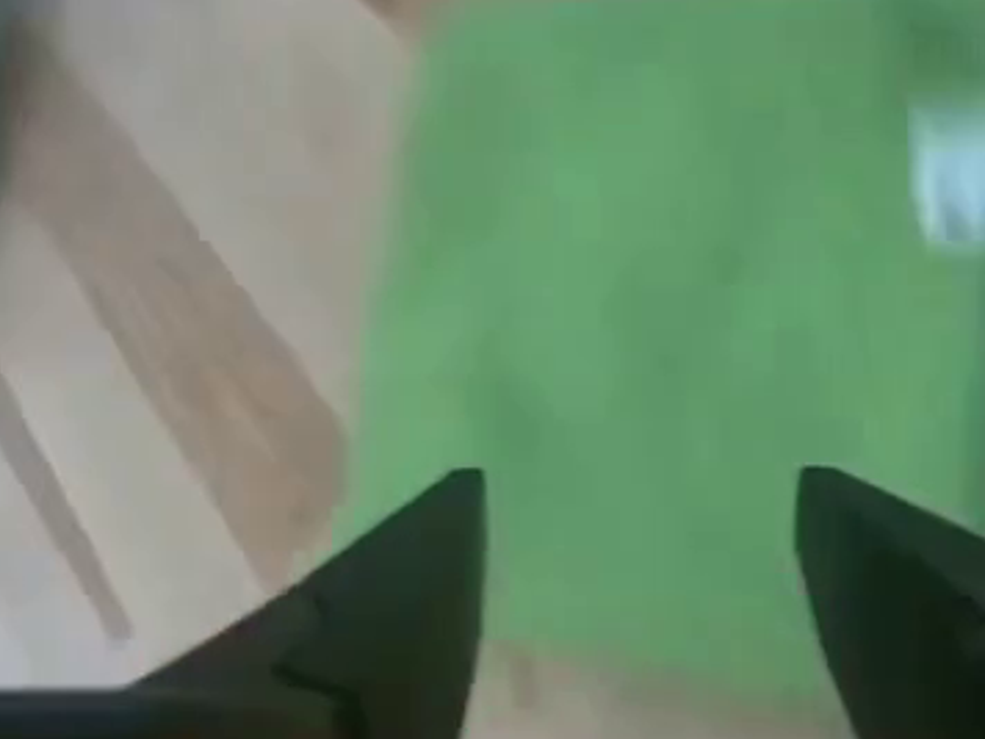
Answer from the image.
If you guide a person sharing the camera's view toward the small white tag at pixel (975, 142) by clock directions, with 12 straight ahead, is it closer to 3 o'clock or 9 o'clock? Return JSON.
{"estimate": "3 o'clock"}
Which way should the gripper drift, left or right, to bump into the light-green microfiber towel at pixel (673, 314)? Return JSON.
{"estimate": "right"}
